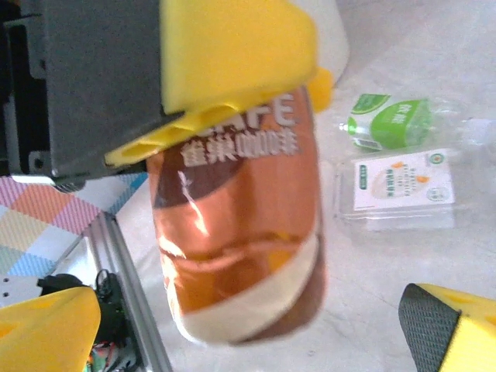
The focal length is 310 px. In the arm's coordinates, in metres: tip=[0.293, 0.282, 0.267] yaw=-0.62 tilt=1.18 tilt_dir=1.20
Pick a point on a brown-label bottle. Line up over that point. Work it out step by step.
Brown-label bottle: pixel (232, 232)
Going straight down, the gripper lands at: (249, 301)
Offset right in the picture ≈ 0.008 m (measured in the arm's xy plane; from this camera angle, the point appears left of the landing spot)
Offset up in the picture ≈ 0.012 m
Picture right, in the arm's axes = (cos(yaw), sin(yaw)) = (cos(-0.62), sin(-0.62)) = (0.814, -0.581)
Picture up, in the arm's axes = (-sin(yaw), cos(yaw)) = (0.581, 0.814)
Move = offset right · picture right + offset up · picture up = 0.008 · (0.814, -0.581) + 0.012 · (0.581, 0.814) = (0.013, 0.005) m
New position = tip + move = (0.293, 0.282) + (0.013, 0.005) = (0.306, 0.287) m
Length of the move = √(0.013² + 0.005²) = 0.014 m
Lined up to begin with (within 0.02 m)? 0.014 < 0.02, so yes
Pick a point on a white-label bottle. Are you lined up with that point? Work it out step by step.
White-label bottle: pixel (396, 182)
Going straight down, the gripper lands at: (249, 301)
Offset right in the picture ≈ 0.052 m
Offset up in the picture ≈ 0.158 m
Picture right, in the arm's axes = (cos(yaw), sin(yaw)) = (cos(-0.62), sin(-0.62)) = (0.814, -0.581)
Picture up, in the arm's axes = (-sin(yaw), cos(yaw)) = (0.581, 0.814)
Move = offset right · picture right + offset up · picture up = 0.052 · (0.814, -0.581) + 0.158 · (0.581, 0.814) = (0.134, 0.098) m
New position = tip + move = (0.293, 0.282) + (0.134, 0.098) = (0.427, 0.380) m
Length of the move = √(0.134² + 0.098²) = 0.166 m
Lined up (within 0.02 m)? 0.166 ≥ 0.02, so no
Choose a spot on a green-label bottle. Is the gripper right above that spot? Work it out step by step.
Green-label bottle: pixel (384, 120)
Going straight down, the gripper lands at: (249, 301)
Offset right in the picture ≈ 0.063 m
Offset up in the picture ≈ 0.237 m
Picture right, in the arm's axes = (cos(yaw), sin(yaw)) = (cos(-0.62), sin(-0.62)) = (0.814, -0.581)
Picture up, in the arm's axes = (-sin(yaw), cos(yaw)) = (0.581, 0.814)
Move = offset right · picture right + offset up · picture up = 0.063 · (0.814, -0.581) + 0.237 · (0.581, 0.814) = (0.189, 0.156) m
New position = tip + move = (0.293, 0.282) + (0.189, 0.156) = (0.482, 0.438) m
Length of the move = √(0.189² + 0.156²) = 0.245 m
Lined up (within 0.02 m)? 0.245 ≥ 0.02, so no
